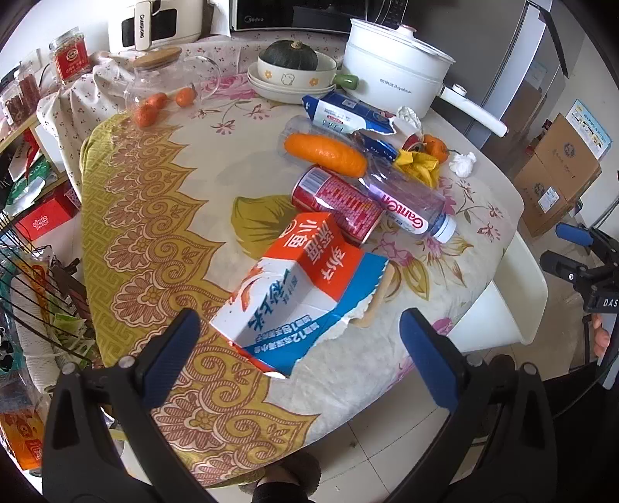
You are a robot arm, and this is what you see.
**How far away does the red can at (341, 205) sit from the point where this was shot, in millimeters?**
Close to 211mm.

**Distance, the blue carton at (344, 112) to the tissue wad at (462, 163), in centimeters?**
Estimated: 25cm.

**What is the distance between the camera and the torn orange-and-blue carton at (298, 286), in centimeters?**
The torn orange-and-blue carton at (298, 286) sits about 17cm away.

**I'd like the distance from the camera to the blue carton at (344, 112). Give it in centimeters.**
The camera is 24cm from the blue carton at (344, 112).

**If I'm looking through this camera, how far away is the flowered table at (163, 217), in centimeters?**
It's 23cm away.

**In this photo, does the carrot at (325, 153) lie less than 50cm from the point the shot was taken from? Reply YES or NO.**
YES

